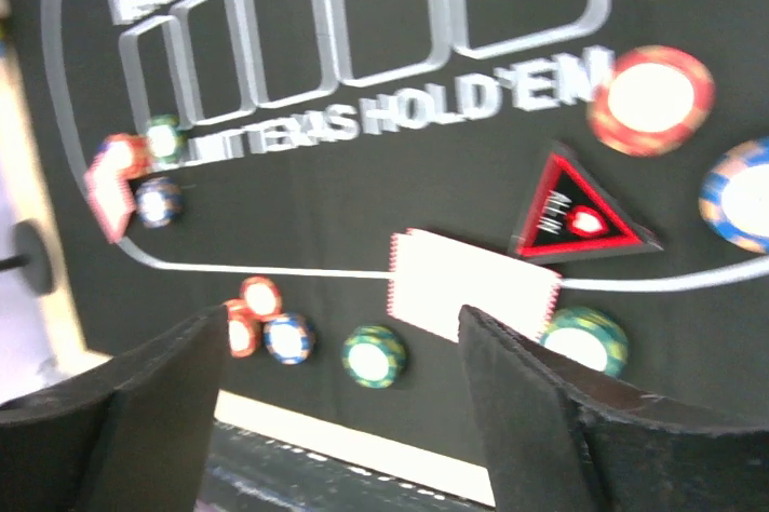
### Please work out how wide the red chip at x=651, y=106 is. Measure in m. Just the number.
0.042

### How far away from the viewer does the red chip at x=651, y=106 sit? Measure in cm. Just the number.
20.0

